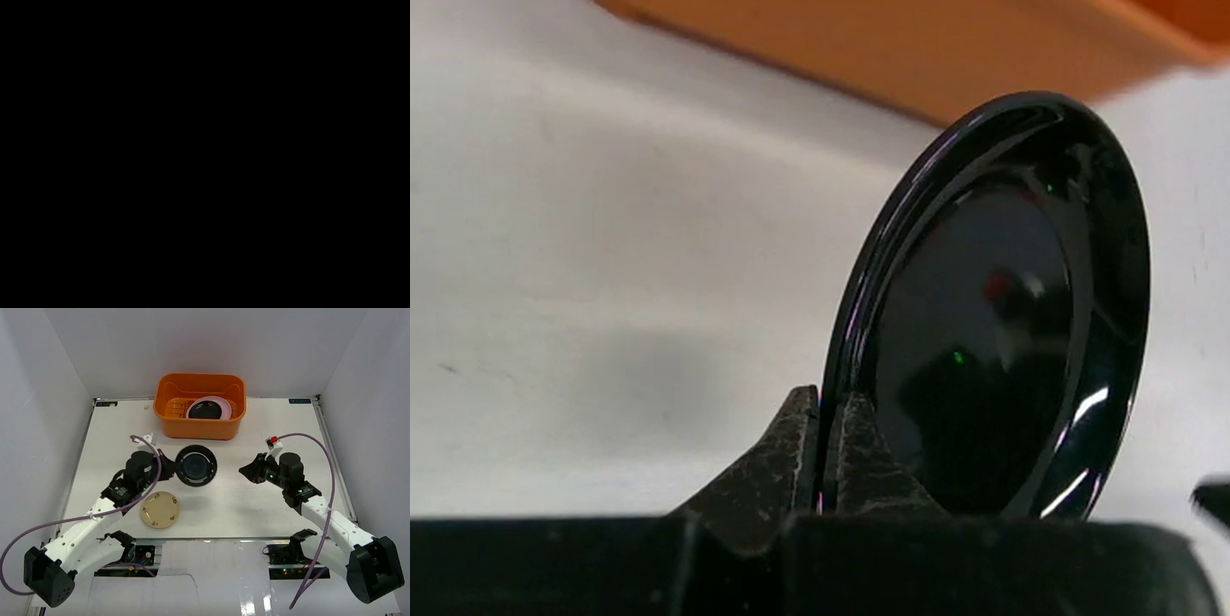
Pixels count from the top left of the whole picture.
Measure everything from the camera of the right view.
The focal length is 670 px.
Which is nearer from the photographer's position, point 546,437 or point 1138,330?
point 1138,330

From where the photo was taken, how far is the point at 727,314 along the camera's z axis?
0.357 metres

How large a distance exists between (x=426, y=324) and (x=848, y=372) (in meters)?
0.226

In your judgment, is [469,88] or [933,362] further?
[469,88]

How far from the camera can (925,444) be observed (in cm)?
19.0

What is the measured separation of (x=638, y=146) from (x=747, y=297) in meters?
0.095

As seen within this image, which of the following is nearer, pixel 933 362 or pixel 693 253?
pixel 933 362

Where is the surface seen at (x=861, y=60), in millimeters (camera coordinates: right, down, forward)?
(23, -136, 372)

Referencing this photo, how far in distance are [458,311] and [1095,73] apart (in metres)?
0.340

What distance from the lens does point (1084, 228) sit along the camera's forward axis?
0.708ft

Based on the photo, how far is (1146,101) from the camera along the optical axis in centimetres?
60.1

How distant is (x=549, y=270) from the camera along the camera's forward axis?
0.318 m

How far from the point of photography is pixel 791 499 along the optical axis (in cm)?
8.6

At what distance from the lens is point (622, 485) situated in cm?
31.3

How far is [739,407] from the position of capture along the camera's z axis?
1.144 feet

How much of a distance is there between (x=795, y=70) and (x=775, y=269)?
0.420 ft

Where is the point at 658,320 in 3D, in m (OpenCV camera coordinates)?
(-0.080, 0.007, 0.338)

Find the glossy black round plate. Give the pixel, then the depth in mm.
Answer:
(1007, 359), 208 mm
